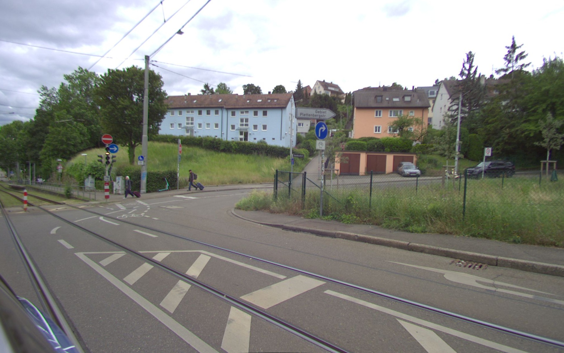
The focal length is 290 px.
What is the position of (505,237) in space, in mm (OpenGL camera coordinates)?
(5068, -1331, -6524)

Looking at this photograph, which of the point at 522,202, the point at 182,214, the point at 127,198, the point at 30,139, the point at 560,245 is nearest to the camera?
the point at 560,245

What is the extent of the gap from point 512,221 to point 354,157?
29.1m

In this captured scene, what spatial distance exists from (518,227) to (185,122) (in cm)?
6361

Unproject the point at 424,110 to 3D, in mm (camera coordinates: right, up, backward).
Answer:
(25749, 11116, -51258)

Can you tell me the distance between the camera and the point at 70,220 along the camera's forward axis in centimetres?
1128

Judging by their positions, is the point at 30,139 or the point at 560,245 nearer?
the point at 560,245

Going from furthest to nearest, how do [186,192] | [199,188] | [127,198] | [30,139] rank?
[30,139], [199,188], [186,192], [127,198]

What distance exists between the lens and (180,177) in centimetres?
2564

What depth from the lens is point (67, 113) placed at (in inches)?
2470

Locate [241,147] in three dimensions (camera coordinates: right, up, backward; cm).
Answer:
(-573, 426, -4614)

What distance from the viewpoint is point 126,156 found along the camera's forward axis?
45.2 metres

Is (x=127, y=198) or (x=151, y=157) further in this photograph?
(x=151, y=157)

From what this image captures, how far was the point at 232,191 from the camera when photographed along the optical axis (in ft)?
77.4

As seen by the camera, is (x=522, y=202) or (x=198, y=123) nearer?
(x=522, y=202)

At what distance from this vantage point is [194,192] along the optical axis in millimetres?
23244

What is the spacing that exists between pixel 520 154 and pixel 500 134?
2.94 meters

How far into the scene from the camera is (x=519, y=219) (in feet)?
21.5

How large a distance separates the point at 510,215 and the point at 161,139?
57.1 meters

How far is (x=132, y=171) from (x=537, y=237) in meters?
25.2

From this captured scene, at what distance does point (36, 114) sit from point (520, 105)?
264ft

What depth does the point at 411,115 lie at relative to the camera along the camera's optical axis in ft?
169

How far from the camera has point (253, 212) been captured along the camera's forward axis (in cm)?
1210
